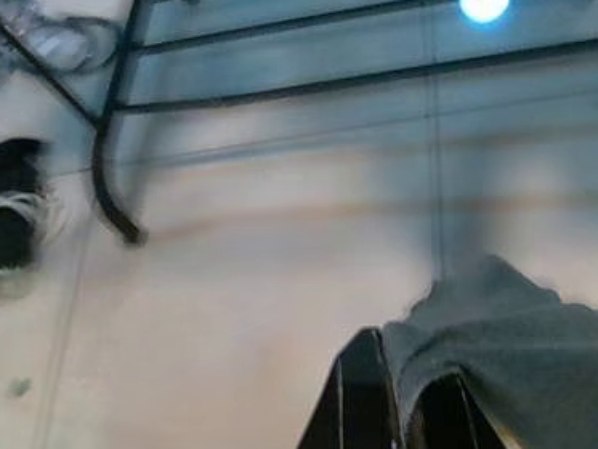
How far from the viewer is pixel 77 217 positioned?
3.260 feet

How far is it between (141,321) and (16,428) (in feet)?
0.727

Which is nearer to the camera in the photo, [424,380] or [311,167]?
[424,380]

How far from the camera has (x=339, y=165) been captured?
90.0 centimetres

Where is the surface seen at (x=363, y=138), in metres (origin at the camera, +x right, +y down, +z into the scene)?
(0.092, -0.120, 0.910)

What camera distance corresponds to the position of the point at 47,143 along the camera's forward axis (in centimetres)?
108.1

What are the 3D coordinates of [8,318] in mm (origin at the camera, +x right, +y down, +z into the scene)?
(-419, 136, 952)

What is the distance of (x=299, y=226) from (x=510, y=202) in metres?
0.277

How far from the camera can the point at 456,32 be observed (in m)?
0.954

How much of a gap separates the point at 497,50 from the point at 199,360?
1.949ft

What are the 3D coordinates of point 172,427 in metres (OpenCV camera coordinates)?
(-0.157, 0.253, 0.804)

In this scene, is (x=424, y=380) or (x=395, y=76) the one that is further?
(x=395, y=76)

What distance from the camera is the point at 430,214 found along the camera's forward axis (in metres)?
0.833

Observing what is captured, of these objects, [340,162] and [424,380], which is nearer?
[424,380]

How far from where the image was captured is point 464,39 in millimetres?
944

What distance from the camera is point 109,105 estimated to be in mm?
935

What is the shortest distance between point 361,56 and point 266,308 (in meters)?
0.411

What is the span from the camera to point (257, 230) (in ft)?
2.913

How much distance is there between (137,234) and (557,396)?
2.917ft

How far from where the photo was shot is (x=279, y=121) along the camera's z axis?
3.159 ft

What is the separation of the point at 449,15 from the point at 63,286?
69.3 cm
